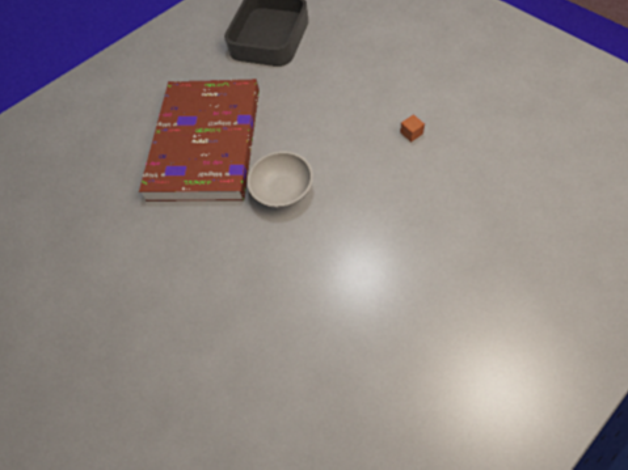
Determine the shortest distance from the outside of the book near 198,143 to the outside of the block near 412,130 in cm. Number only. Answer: 21.7
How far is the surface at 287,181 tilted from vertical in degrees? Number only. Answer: 89
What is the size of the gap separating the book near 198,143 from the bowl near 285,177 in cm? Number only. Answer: 0.9
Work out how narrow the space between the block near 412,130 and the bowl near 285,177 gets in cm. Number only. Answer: 14.5
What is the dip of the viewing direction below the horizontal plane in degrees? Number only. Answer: 62
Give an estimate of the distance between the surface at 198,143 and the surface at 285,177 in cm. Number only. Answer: 13.6
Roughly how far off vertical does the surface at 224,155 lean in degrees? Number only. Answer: 90
